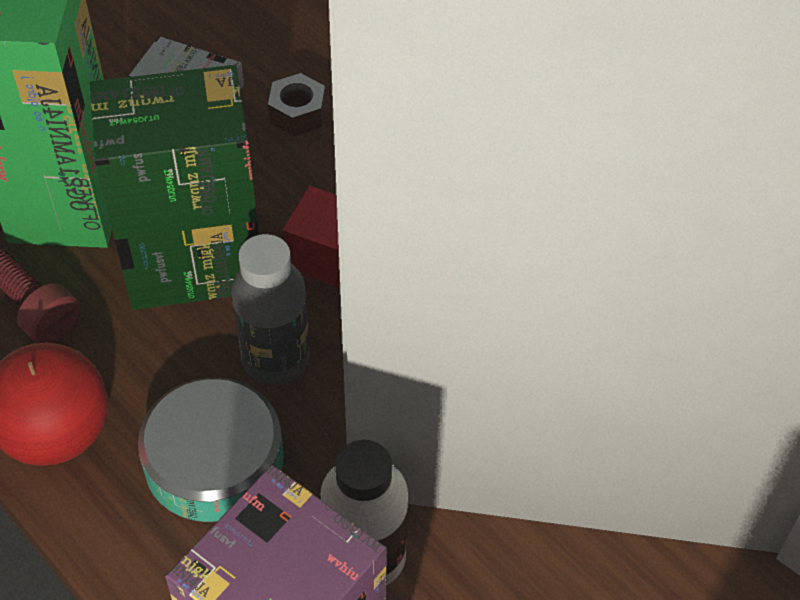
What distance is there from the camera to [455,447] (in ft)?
2.552

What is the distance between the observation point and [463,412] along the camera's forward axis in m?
0.746

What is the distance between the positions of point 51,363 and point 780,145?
45.6 cm

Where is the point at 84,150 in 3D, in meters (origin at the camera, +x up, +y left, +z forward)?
(0.094, 0.199, 0.876)

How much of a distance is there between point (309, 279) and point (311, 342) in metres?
0.051

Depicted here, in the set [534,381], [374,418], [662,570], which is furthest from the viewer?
[662,570]

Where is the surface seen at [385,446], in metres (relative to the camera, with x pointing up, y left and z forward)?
(-0.083, 0.008, 0.788)

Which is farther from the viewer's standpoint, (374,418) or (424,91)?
(374,418)

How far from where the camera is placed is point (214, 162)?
2.687 feet

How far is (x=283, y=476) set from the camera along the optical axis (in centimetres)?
62.9

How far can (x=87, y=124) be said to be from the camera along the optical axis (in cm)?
88.0

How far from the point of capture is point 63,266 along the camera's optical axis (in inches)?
37.11

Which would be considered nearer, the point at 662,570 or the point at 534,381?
the point at 534,381

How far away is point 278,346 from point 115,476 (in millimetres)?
127

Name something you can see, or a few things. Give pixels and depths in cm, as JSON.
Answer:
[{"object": "can", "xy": [208, 446], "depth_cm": 82.3}, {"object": "bottle", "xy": [270, 312], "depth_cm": 82.7}]

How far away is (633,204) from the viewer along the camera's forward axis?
0.590 meters

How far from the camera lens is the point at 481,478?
0.803m

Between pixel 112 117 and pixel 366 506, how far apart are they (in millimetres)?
277
